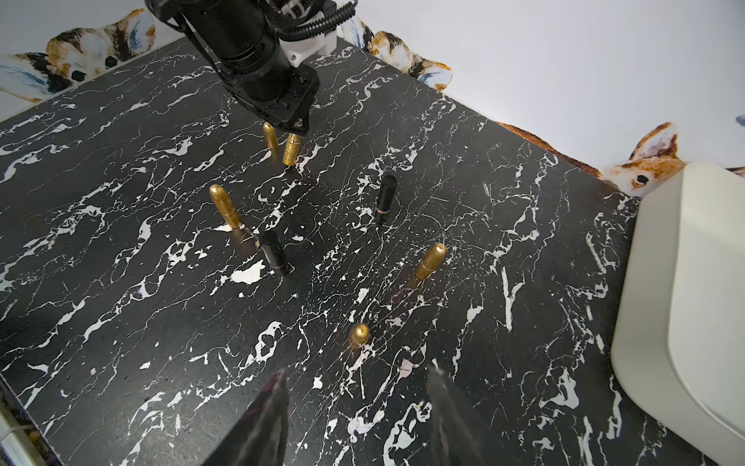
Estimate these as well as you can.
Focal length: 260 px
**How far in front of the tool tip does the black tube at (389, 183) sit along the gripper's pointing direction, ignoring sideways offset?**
246 mm

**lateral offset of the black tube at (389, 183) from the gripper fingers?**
right: 31 mm

